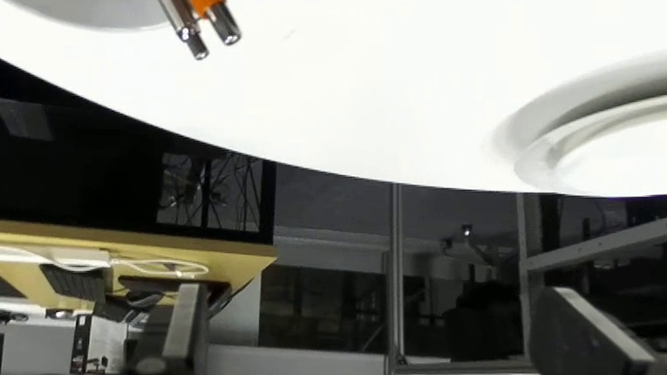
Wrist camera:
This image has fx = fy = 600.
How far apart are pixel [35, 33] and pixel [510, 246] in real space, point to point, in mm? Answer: About 3880 mm, straight-line.
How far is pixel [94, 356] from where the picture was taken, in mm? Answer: The camera is 2176 mm from pixel [94, 356].
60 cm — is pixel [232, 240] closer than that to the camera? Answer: no
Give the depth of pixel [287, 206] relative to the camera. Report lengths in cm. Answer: Somewhere near 336 cm.
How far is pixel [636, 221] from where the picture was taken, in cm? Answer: 276 cm from the camera.
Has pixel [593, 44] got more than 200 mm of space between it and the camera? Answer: yes
